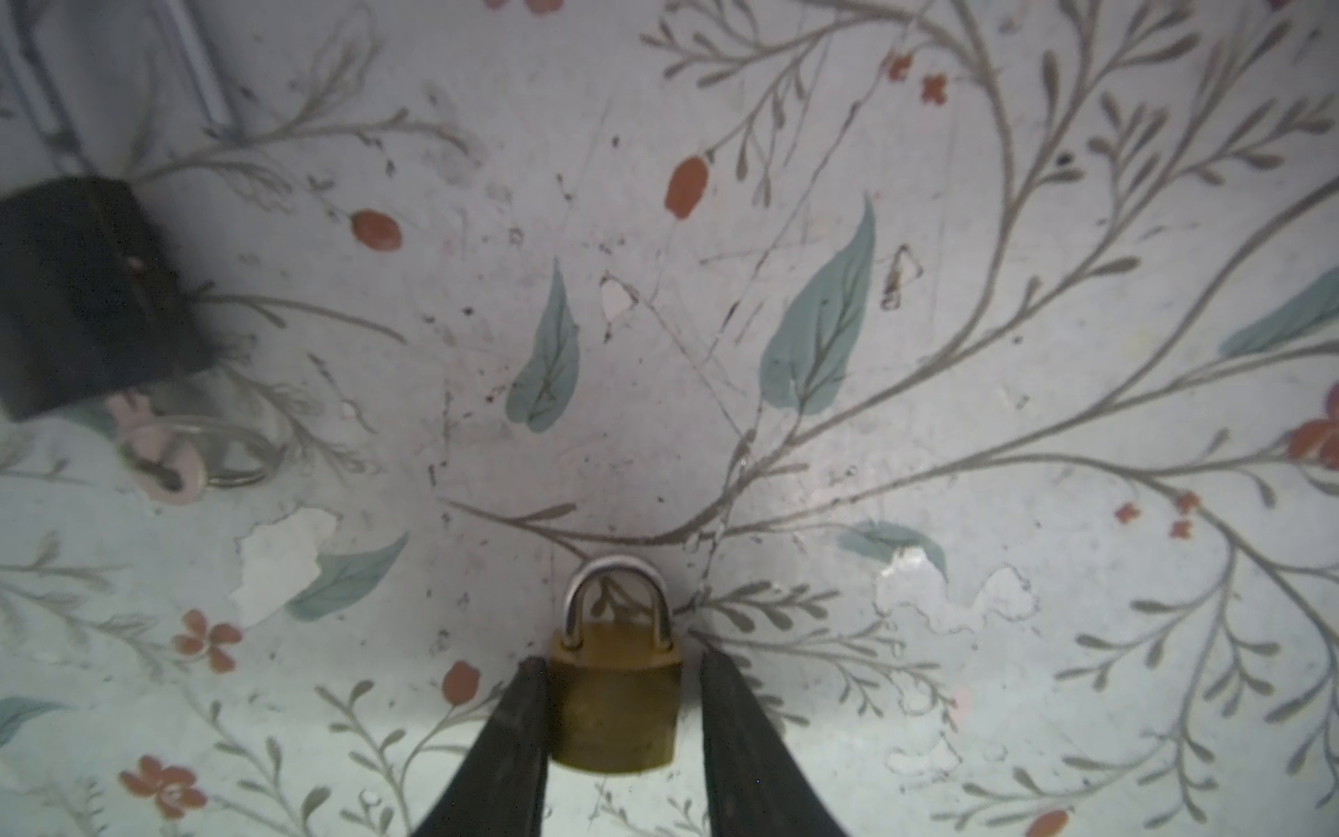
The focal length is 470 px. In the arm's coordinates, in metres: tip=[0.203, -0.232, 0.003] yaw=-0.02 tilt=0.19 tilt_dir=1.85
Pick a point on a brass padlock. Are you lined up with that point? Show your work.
Brass padlock: pixel (616, 667)
Where the gripper would land: (626, 685)
Offset right in the picture ≈ -0.001 m
Offset up in the picture ≈ 0.010 m
Picture right, in the arm's axes = (cos(yaw), sin(yaw)) = (cos(-0.02), sin(-0.02)) = (1.000, -0.020)
Picture up, in the arm's axes = (-sin(yaw), cos(yaw)) = (0.020, 1.000)
Move = offset right × picture right + offset up × picture up = -0.001 × (1.000, -0.020) + 0.010 × (0.020, 1.000) = (-0.001, 0.010) m
Goal = tip + move = (0.203, -0.232) + (-0.001, 0.010) = (0.202, -0.222) m
Distance to move = √((-0.001)² + 0.010²) = 0.010 m
Lined up (within 0.02 m)? 0.010 < 0.02, so yes
